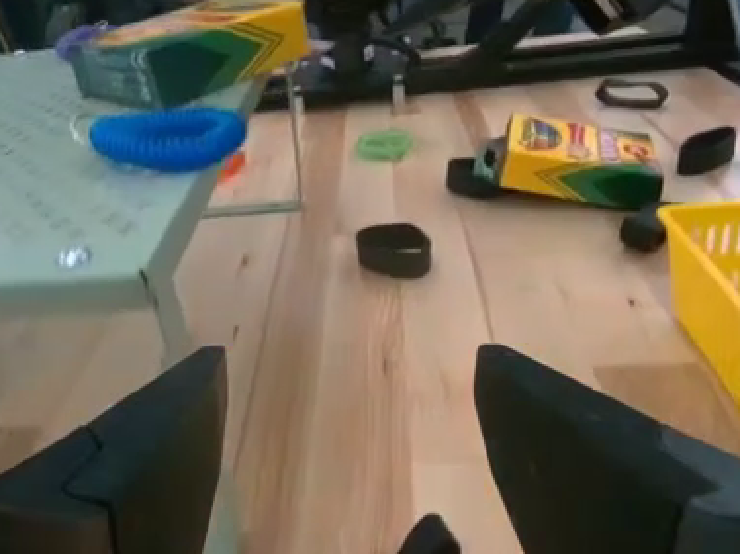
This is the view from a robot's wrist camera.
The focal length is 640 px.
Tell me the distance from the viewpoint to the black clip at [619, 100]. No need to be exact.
58 cm, roughly.

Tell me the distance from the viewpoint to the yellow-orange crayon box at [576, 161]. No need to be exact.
41 cm, roughly.

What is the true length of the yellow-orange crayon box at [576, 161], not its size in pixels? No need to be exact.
I make the yellow-orange crayon box at [576, 161] about 12 cm.

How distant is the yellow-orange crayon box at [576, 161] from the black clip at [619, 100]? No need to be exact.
About 22 cm apart.

